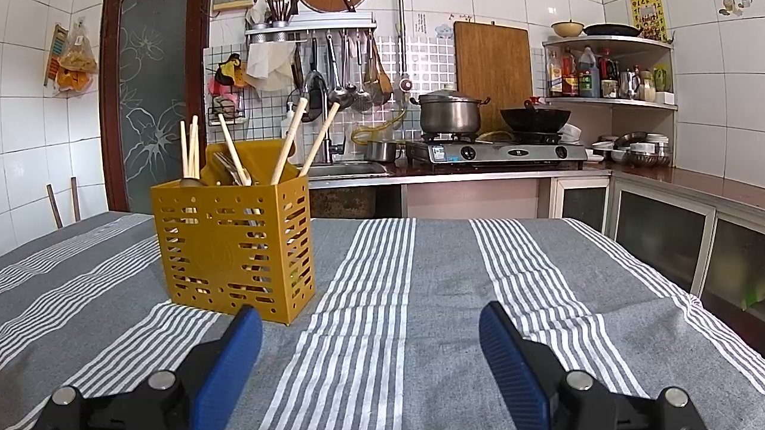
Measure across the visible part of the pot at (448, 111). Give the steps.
Physical size ≈ 16.8 cm
Edge pixels: (449, 133), (450, 89)
Size in pixels = √((450 − 449)² + (133 − 89)²) = 44 px
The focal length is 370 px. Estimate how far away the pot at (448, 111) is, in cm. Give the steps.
Distance from the camera = focal length × physical size ÷ size in pixels = 370 × 16.8 ÷ 44 = 141.3 cm
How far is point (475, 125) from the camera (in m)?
1.348
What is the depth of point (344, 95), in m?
1.530
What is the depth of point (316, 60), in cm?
152.7
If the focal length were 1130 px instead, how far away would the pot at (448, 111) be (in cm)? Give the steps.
Distance from the camera = focal length × physical size ÷ size in pixels = 1130 × 16.8 ÷ 44 = 431.5 cm
